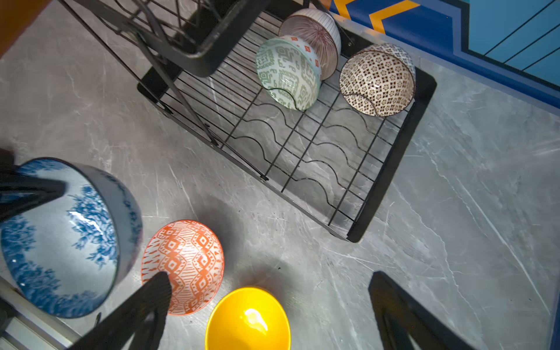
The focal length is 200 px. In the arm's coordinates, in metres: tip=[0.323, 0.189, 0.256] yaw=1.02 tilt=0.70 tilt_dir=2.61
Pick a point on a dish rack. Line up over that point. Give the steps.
Dish rack: at (325, 155)
Where the gripper would land: (273, 236)
Error right in the image ≈ 0.095 m
Error up in the image ≈ 0.134 m
Image right, in the arm's axes = (cos(yaw), sin(yaw)) = (cos(1.02), sin(1.02)) = (0.523, 0.852)
Image up, in the arm's axes = (-sin(yaw), cos(yaw)) = (-0.852, 0.523)
Move = error right * image right + error up * image up = 0.095 * (0.523, 0.852) + 0.134 * (-0.852, 0.523) = (-0.064, 0.151) m
Target = tip + move = (0.323, 0.189) + (-0.064, 0.151) = (0.259, 0.340) m
Length of the move = sqrt((-0.064)^2 + 0.151^2) = 0.164 m
Lined up to begin with (within 0.02 m)? 0.164 >= 0.02, so no
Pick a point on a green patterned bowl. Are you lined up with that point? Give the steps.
Green patterned bowl: at (288, 77)
Where the gripper would land: (273, 236)
Error right in the image ≈ 0.030 m
Error up in the image ≈ 0.266 m
Image right, in the arm's axes = (cos(yaw), sin(yaw)) = (cos(1.02), sin(1.02)) = (0.523, 0.852)
Image up, in the arm's axes = (-sin(yaw), cos(yaw)) = (-0.852, 0.523)
Move = error right * image right + error up * image up = 0.030 * (0.523, 0.852) + 0.266 * (-0.852, 0.523) = (-0.211, 0.165) m
Target = tip + move = (0.323, 0.189) + (-0.211, 0.165) = (0.112, 0.354) m
Length of the move = sqrt((-0.211)^2 + 0.165^2) = 0.268 m
Lined up (within 0.02 m)? 0.268 >= 0.02, so no
